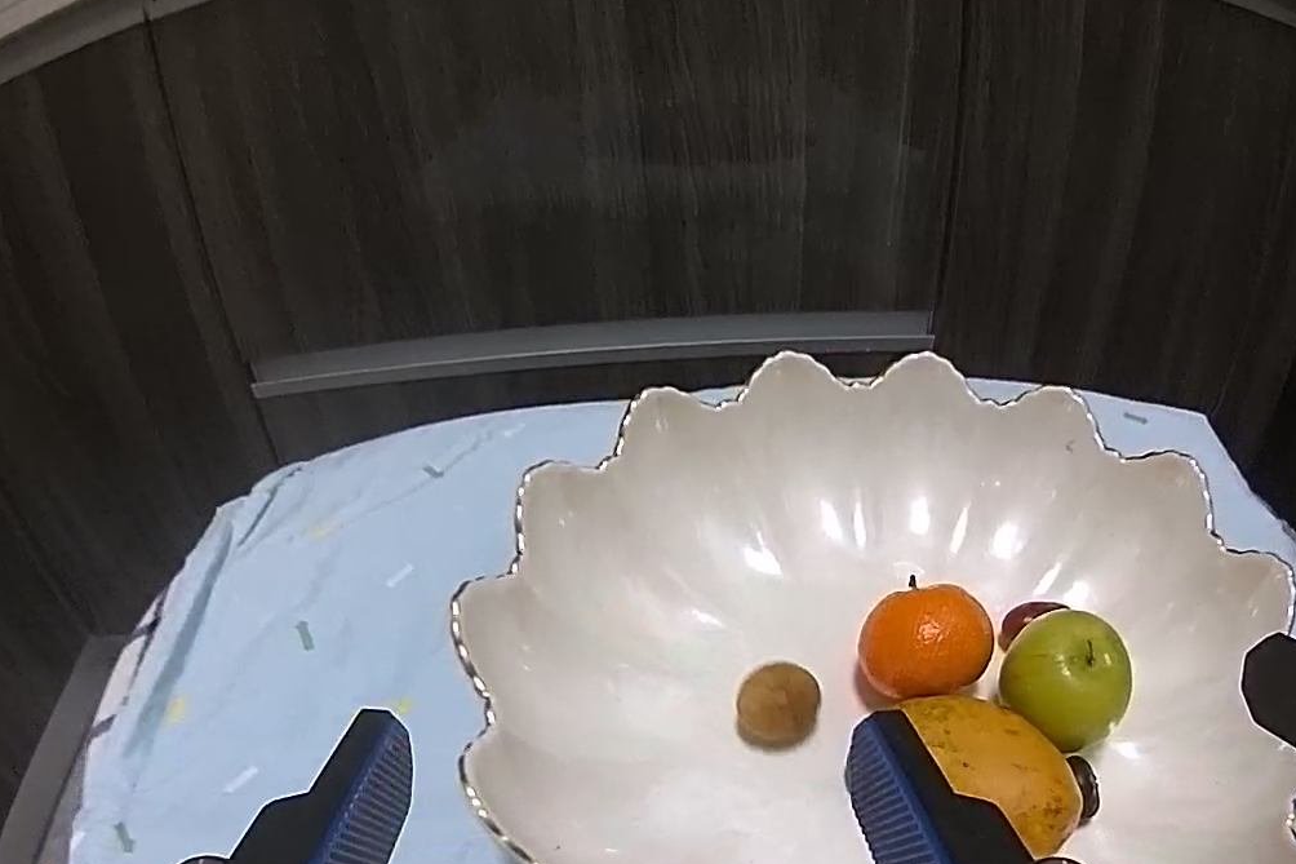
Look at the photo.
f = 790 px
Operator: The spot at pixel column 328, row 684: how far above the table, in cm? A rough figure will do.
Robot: approximately 0 cm
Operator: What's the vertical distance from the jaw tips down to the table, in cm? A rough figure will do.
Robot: approximately 12 cm
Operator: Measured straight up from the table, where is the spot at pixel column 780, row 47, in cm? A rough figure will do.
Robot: approximately 17 cm
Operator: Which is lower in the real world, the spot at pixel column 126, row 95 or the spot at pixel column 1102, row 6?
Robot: the spot at pixel column 126, row 95
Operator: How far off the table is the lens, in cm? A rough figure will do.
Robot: approximately 24 cm
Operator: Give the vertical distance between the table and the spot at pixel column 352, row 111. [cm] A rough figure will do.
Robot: approximately 14 cm
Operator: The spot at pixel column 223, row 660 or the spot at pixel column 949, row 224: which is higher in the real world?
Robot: the spot at pixel column 949, row 224
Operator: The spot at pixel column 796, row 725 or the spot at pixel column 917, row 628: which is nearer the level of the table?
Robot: the spot at pixel column 796, row 725
